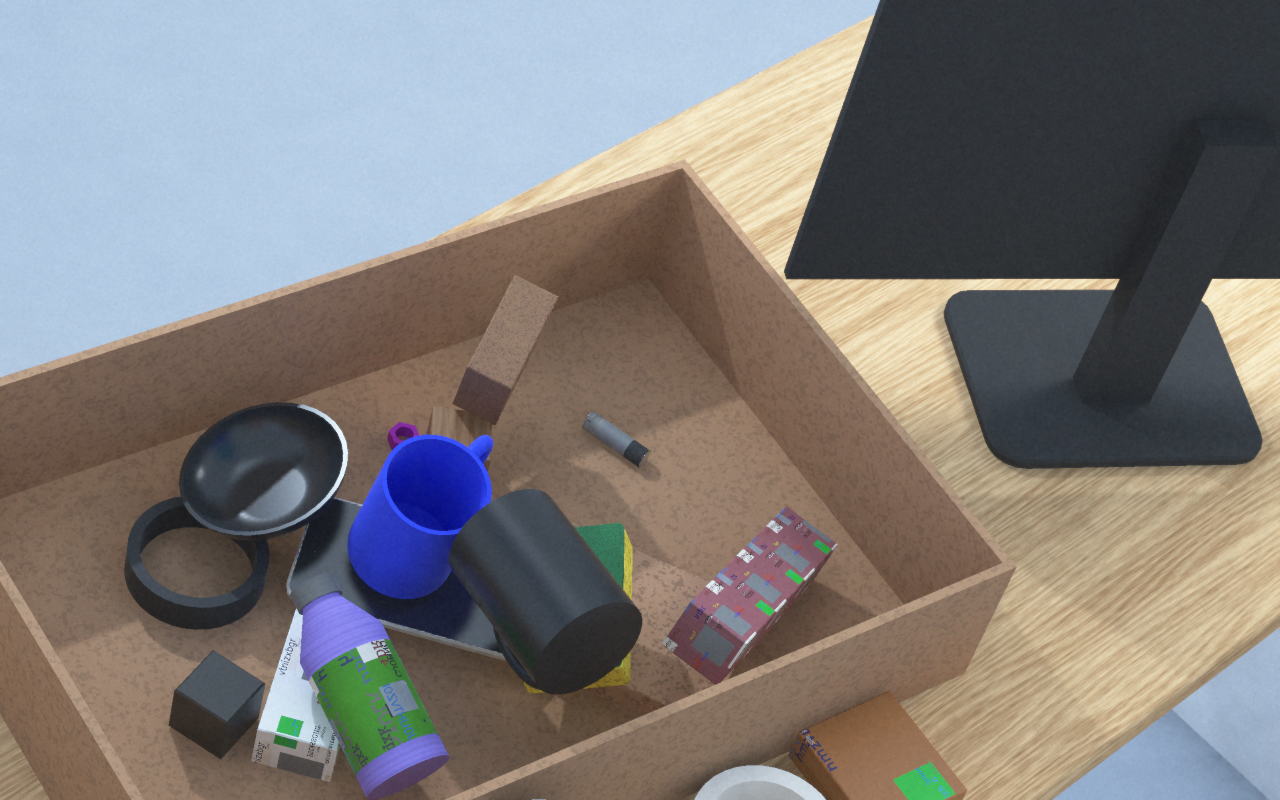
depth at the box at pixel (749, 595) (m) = 1.98
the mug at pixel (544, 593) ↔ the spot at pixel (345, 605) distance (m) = 0.14
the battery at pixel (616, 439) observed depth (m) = 2.14
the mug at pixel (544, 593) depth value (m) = 1.84
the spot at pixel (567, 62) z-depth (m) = 3.42
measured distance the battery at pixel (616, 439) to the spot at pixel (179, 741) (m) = 0.40
